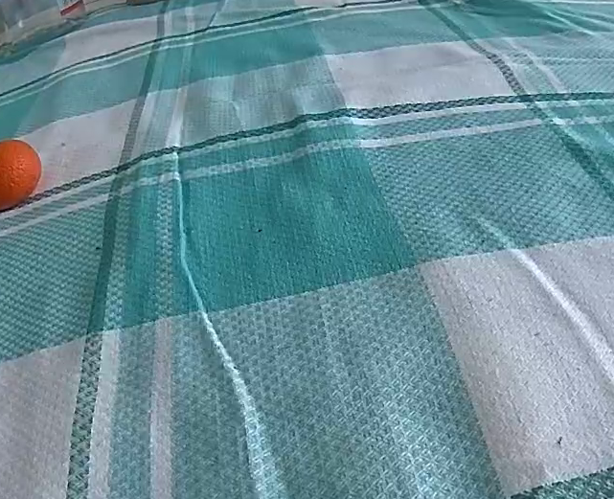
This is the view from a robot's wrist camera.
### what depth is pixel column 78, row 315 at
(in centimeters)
17.6 centimeters

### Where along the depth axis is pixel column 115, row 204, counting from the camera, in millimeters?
220 millimeters

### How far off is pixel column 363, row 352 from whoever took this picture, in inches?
5.8 inches

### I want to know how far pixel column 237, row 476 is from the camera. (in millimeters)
124 millimeters

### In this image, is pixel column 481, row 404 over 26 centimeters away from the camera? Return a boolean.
False

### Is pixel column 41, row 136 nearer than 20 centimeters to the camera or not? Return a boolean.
False

